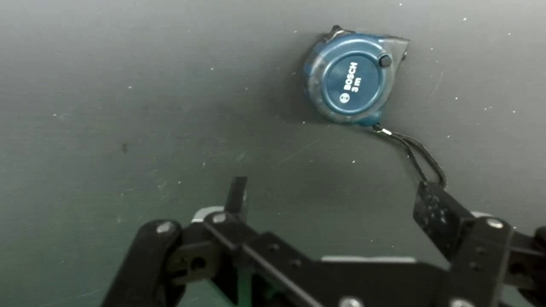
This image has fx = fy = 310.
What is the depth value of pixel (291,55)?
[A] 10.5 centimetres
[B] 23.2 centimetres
B
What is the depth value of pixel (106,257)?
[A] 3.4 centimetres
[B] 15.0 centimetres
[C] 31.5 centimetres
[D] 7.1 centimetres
C
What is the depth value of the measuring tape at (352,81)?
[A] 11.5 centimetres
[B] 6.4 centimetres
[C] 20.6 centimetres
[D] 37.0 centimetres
C
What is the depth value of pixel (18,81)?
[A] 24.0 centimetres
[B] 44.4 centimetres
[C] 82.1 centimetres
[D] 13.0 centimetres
A
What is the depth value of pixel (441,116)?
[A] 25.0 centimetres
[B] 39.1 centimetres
A
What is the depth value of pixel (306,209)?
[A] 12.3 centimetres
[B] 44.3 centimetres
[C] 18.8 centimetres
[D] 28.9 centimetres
D
